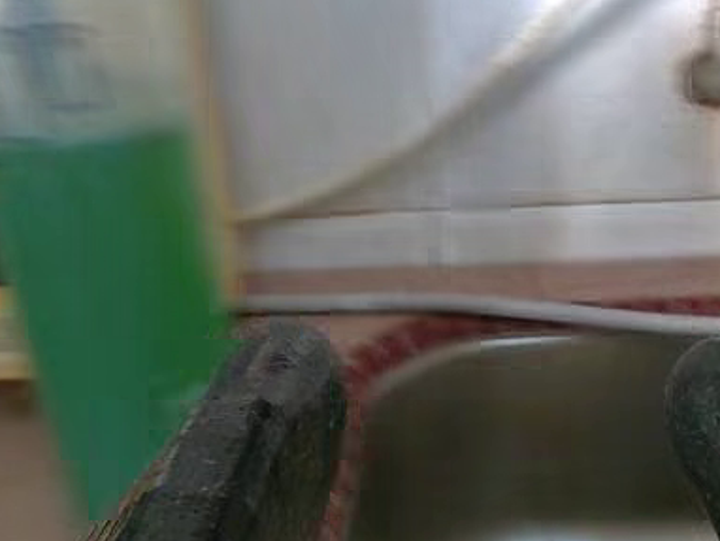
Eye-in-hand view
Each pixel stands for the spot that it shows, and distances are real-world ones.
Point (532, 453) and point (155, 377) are 0.246 metres apart.
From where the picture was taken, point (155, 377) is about 0.224 metres away.
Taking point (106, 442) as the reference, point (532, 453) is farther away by 0.176 metres.
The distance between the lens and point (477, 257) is 0.467 metres.
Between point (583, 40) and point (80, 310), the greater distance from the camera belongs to point (583, 40).
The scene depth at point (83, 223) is 0.206 metres.
